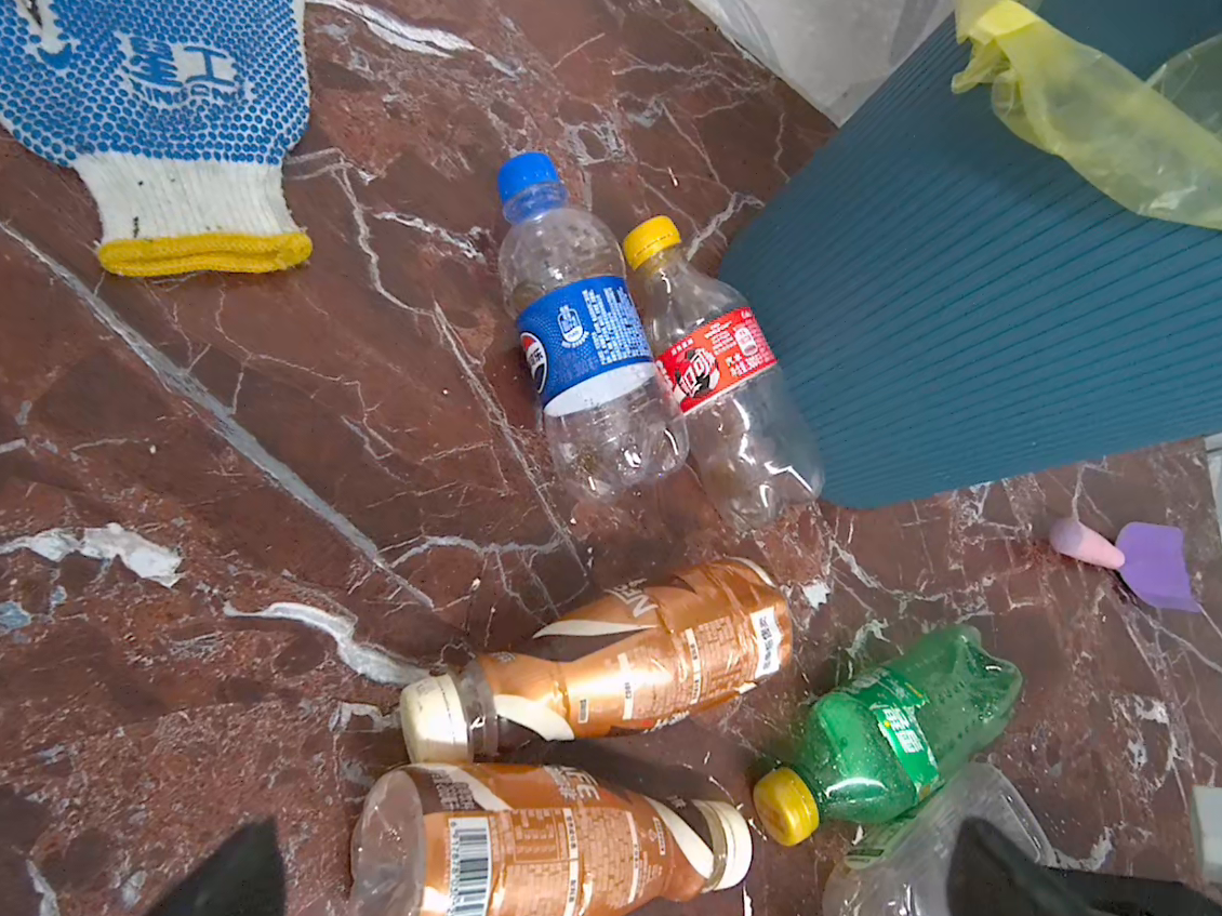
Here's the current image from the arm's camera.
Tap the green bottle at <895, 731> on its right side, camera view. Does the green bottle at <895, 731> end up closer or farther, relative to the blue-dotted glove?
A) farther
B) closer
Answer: B
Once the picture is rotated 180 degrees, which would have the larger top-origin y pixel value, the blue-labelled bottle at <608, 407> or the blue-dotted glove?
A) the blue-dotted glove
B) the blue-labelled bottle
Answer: A
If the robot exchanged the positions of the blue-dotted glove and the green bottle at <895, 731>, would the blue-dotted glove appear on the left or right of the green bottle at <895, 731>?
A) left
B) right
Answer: B
